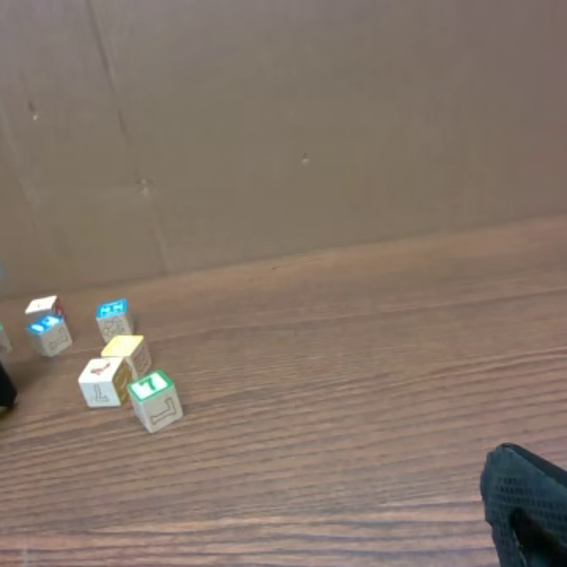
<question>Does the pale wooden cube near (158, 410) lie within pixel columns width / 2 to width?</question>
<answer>No</answer>
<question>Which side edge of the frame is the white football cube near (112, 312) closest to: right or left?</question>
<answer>Left</answer>
